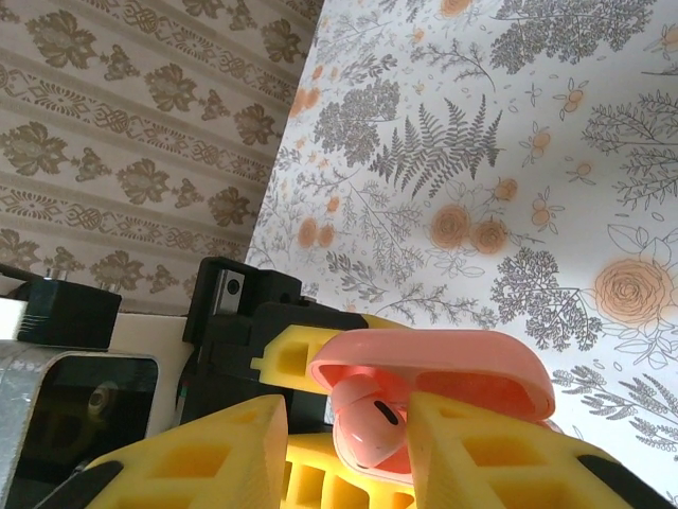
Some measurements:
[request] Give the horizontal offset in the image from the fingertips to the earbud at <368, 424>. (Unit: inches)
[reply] It's 0.2 in to the right.
